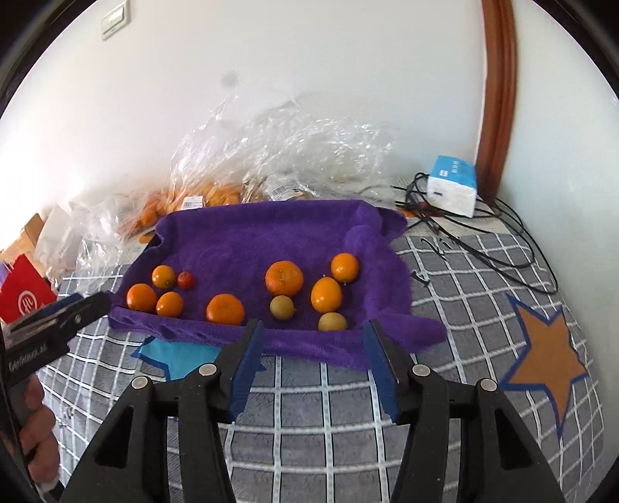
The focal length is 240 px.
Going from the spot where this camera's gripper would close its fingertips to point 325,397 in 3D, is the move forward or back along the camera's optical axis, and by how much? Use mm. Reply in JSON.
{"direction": "forward", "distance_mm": 56}

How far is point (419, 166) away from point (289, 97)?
31.1cm

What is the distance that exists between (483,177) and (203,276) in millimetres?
607

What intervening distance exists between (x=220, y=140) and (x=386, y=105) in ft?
1.06

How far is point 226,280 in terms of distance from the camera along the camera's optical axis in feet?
0.93

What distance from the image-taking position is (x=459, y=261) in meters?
0.28

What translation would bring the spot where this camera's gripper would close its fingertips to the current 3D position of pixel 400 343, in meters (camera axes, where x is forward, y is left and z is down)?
(0.050, -0.070, 0.029)

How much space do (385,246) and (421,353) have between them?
0.411 ft

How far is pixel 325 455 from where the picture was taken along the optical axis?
0.484 ft

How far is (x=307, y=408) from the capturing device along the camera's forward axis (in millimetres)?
179

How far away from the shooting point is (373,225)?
0.967 feet

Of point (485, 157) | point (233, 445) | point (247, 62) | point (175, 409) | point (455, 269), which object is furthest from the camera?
point (485, 157)

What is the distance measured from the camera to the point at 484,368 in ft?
0.57

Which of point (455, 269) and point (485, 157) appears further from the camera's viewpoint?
point (485, 157)

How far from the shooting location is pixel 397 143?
43.0 cm

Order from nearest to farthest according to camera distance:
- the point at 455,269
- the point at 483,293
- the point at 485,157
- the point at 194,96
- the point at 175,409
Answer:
1. the point at 175,409
2. the point at 483,293
3. the point at 455,269
4. the point at 194,96
5. the point at 485,157

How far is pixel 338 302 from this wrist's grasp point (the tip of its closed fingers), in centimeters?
10.4

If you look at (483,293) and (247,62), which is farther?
(247,62)

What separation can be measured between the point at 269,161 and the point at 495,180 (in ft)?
1.66

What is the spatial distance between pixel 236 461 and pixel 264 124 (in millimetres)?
482

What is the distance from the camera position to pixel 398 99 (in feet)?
1.20

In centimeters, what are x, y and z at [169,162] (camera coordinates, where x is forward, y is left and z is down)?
(42.6, 32.3, -22.5)

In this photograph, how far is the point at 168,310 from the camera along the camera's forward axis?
23.3 centimetres

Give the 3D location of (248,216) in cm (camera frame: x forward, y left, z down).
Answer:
(34.9, 10.1, -7.2)

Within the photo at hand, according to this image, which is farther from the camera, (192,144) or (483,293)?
(192,144)

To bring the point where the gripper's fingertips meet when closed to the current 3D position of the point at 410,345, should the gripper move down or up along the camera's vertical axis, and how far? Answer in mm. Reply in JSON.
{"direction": "down", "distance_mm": 32}

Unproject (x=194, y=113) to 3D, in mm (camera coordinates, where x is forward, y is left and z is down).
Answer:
(364, 240, -301)
